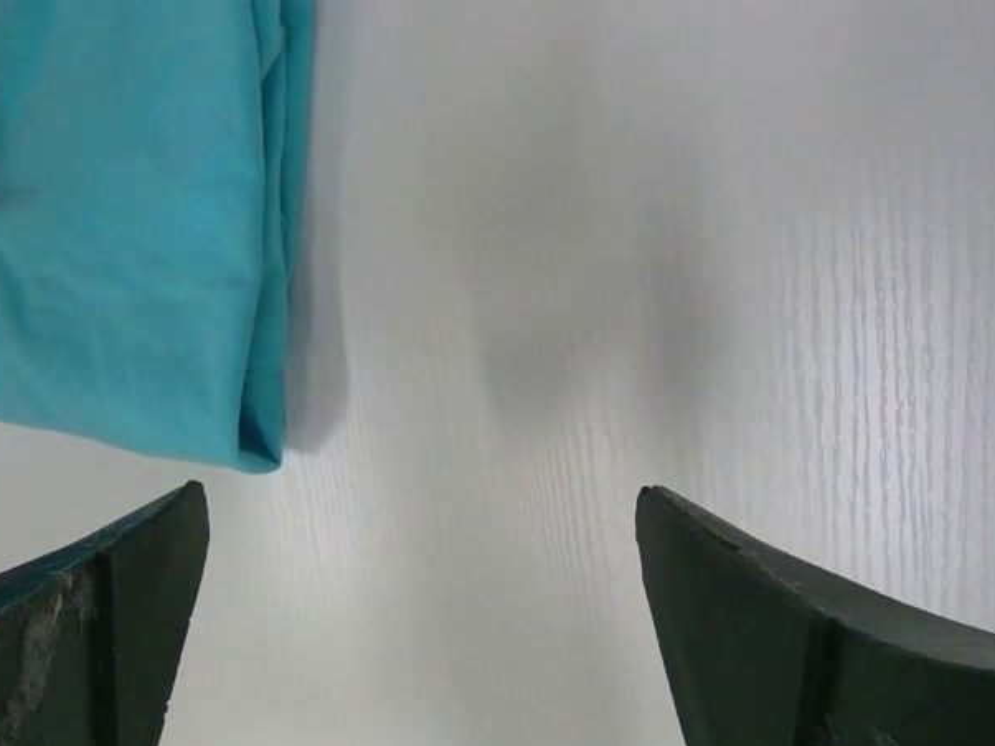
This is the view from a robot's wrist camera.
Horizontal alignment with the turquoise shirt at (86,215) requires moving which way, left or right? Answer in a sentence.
With respect to the fingers, the turquoise shirt at (86,215) is located on the left.

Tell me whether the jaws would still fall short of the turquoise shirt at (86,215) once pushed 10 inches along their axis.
No

